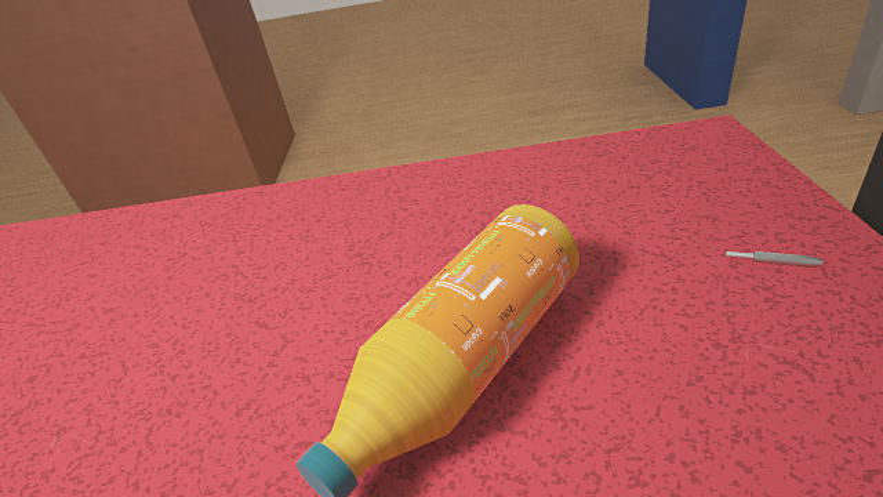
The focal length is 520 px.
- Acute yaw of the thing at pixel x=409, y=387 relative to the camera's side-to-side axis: 53 deg
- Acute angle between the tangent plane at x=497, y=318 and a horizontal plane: 54 deg
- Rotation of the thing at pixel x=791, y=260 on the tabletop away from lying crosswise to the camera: 20 deg
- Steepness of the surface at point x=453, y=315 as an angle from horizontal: 21 deg
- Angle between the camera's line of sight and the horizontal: 37 deg
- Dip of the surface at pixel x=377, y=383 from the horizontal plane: 27 deg
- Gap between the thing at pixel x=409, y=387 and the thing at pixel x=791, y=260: 4.6 inches
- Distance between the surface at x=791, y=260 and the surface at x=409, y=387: 11.4 inches
